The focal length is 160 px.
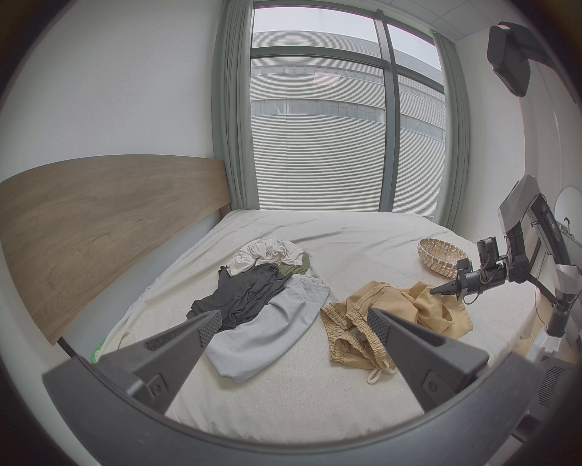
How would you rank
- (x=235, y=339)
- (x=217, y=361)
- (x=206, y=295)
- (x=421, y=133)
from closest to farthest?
(x=217, y=361) → (x=235, y=339) → (x=206, y=295) → (x=421, y=133)

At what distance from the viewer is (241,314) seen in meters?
0.36

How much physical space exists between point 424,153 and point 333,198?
1.18 m

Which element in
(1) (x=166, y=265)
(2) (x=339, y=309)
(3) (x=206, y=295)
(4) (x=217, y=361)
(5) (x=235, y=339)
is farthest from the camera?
(1) (x=166, y=265)

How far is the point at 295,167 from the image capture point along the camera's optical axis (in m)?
1.44

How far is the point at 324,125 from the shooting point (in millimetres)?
1295

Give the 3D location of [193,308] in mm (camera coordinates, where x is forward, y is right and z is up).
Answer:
(357, -261, -204)

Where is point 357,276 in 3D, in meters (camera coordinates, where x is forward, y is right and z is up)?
(0.559, 0.258, -0.166)

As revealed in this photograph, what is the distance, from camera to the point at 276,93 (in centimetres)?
117.2

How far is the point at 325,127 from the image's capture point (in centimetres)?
130.0

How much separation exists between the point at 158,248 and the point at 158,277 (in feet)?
0.47

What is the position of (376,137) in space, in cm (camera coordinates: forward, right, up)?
(133.3, 87.6, 97.3)

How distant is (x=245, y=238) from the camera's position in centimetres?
85.1

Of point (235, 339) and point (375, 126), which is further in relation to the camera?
point (375, 126)

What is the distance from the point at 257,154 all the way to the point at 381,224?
124.7 cm

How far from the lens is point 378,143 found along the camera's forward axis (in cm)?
135.5

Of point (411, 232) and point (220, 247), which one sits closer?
point (220, 247)

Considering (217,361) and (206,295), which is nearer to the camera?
(217,361)

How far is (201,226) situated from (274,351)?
922 mm

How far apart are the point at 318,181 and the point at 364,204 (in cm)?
56.0

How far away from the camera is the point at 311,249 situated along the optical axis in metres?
0.75

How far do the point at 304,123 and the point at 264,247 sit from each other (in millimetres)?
1286

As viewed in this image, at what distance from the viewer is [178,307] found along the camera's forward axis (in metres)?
0.39
